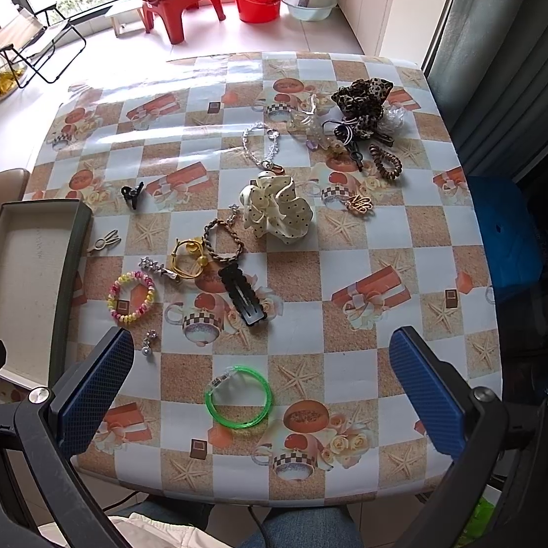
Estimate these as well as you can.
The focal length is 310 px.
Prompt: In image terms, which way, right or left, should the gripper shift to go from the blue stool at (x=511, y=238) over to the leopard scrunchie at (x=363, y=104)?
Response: left

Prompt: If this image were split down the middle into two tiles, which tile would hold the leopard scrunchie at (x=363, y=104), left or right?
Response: right

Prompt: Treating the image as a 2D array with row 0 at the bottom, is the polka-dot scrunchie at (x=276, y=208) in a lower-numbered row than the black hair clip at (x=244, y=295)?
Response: no

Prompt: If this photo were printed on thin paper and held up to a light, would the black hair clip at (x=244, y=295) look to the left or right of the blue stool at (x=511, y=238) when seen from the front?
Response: left

